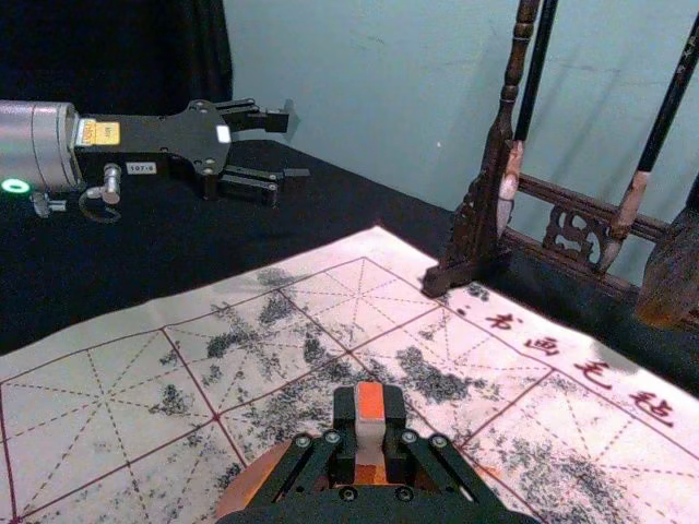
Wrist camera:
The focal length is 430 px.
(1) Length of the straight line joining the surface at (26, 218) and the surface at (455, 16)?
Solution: Around 514 mm.
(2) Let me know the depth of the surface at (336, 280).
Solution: Around 384 mm.
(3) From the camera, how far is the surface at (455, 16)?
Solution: Around 452 mm.
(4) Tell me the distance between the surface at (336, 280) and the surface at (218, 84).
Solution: Around 621 mm.
